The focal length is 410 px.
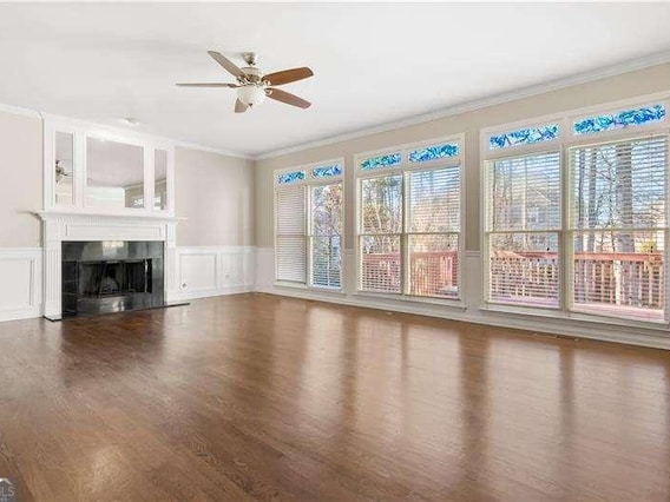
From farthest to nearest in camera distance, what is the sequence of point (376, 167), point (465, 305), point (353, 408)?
point (376, 167)
point (465, 305)
point (353, 408)

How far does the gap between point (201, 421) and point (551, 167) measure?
4.62m

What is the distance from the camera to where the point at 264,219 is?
8560mm

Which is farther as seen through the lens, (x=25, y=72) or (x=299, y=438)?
(x=25, y=72)

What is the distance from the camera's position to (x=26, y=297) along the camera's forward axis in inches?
215

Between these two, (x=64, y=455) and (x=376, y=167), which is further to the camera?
(x=376, y=167)

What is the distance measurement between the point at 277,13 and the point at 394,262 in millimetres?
3997

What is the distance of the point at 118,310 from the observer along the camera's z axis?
20.3ft

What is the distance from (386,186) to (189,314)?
11.8ft

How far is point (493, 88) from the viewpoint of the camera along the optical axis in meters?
5.06

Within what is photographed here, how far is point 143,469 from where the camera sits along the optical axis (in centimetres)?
184

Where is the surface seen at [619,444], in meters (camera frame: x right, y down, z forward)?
(1.47, 1.00, 2.17)

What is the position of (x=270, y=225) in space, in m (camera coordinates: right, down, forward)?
(-1.33, -0.52, 8.42)

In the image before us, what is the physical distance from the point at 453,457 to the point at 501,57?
3844 mm

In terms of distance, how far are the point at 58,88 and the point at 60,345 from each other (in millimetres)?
3029

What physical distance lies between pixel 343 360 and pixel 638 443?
6.89 ft

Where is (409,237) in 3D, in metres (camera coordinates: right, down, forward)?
(1.13, -0.20, 6.25)

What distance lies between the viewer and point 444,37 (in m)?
3.77

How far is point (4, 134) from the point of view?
530 cm

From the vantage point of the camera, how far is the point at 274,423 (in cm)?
235

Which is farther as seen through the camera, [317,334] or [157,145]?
[157,145]

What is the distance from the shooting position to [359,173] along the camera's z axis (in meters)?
6.86

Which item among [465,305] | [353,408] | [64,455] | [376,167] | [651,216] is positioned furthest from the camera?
[376,167]
